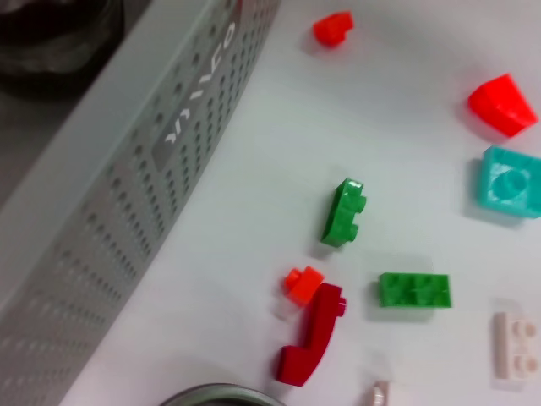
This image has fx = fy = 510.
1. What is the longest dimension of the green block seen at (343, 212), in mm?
I'd put the green block seen at (343, 212) at 34 millimetres.
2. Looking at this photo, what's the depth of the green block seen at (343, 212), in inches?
Roughly 9.8 inches.
